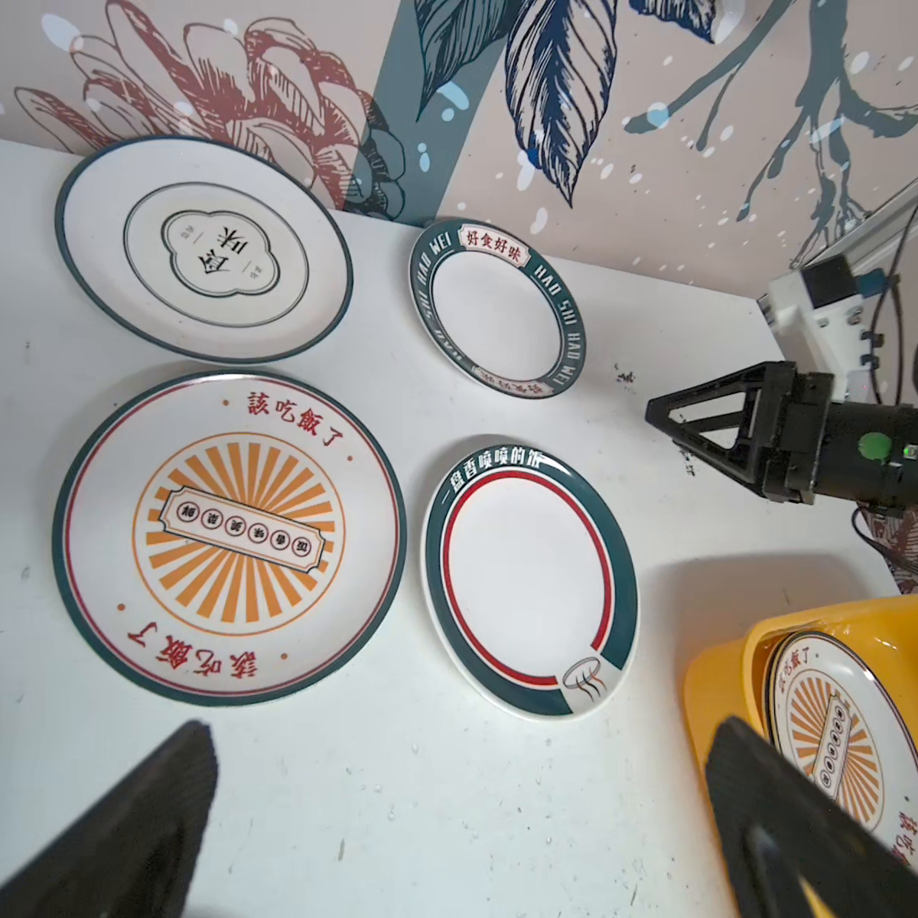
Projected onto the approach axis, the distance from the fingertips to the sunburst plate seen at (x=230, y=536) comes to 179 millimeters.
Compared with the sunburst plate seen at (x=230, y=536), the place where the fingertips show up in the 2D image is lower.
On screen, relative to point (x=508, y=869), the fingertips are higher.
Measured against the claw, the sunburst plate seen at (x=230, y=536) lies left.
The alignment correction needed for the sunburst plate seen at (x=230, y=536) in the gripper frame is 126 millimeters left and 84 millimeters down.
